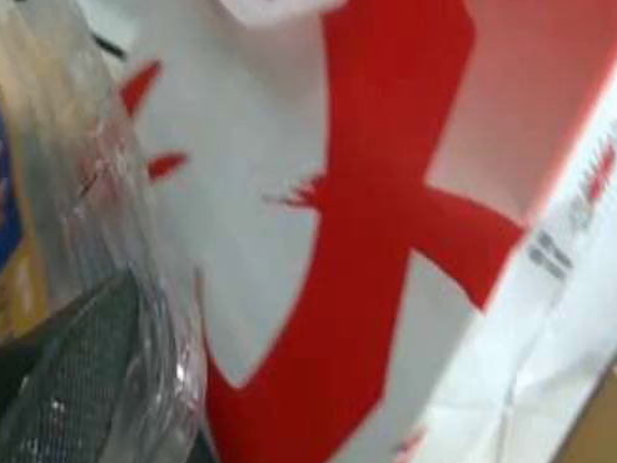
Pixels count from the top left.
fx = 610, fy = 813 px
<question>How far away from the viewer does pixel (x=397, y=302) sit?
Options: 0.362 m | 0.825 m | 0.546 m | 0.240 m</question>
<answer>0.240 m</answer>
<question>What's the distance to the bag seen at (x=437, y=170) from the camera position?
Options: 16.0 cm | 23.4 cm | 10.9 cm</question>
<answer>23.4 cm</answer>
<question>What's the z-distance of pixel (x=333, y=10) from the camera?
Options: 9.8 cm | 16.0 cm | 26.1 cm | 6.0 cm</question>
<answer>26.1 cm</answer>
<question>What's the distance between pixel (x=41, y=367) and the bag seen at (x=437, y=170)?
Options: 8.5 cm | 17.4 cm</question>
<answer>17.4 cm</answer>
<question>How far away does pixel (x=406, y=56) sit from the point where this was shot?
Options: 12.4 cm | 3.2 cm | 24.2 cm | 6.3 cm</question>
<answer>24.2 cm</answer>
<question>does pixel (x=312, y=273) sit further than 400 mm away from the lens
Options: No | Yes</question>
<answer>No</answer>
